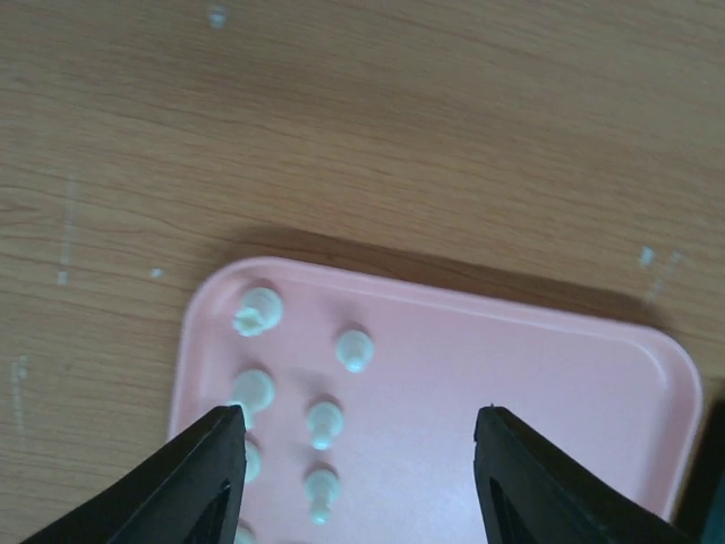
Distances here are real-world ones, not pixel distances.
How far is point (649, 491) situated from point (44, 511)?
28.1cm

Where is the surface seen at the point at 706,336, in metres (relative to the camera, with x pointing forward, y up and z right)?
(0.198, -0.028, 0.157)

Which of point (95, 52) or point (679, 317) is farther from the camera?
point (679, 317)

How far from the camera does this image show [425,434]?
199 mm

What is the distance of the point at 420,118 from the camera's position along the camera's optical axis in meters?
0.183

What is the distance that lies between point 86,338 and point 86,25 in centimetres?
12.9

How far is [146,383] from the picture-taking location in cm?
19.5

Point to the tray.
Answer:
(544, 385)

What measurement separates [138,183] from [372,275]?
10.5 cm

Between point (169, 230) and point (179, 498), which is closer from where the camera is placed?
point (179, 498)

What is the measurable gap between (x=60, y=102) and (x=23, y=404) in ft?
0.431

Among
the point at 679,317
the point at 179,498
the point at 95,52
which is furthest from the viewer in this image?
the point at 679,317

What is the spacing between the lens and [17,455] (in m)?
0.197

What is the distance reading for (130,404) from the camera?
196mm

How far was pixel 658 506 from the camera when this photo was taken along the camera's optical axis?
208 millimetres

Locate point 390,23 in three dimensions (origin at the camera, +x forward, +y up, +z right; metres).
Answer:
(0.177, 0.101, 0.013)

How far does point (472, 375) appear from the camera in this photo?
0.196 metres

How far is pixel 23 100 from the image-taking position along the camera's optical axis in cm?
17.8
